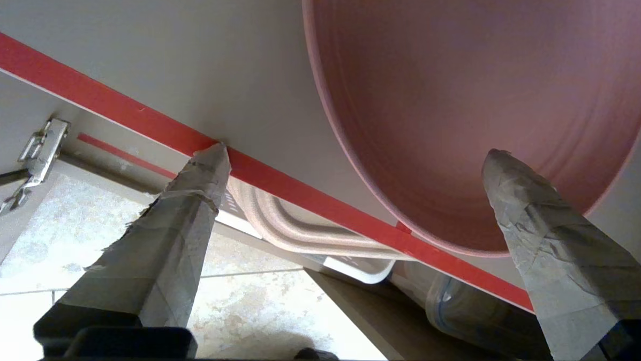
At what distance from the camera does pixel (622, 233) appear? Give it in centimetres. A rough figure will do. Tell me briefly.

Pixel (622, 233) is at a depth of 23 cm.

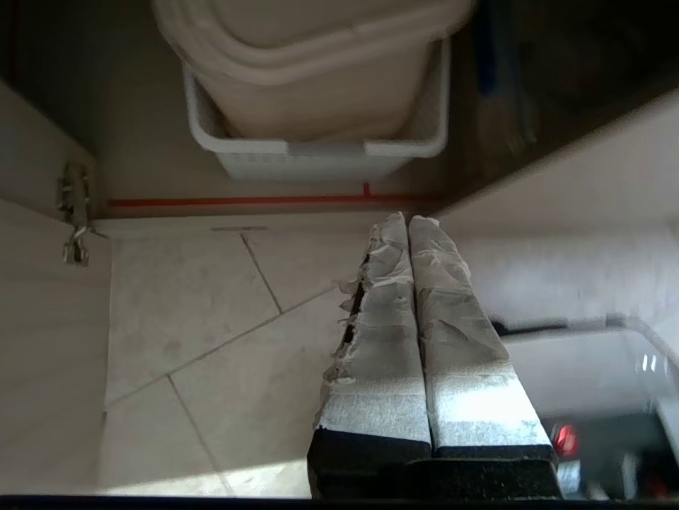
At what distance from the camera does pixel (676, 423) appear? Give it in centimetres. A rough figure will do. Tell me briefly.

Pixel (676, 423) is at a depth of 51 cm.

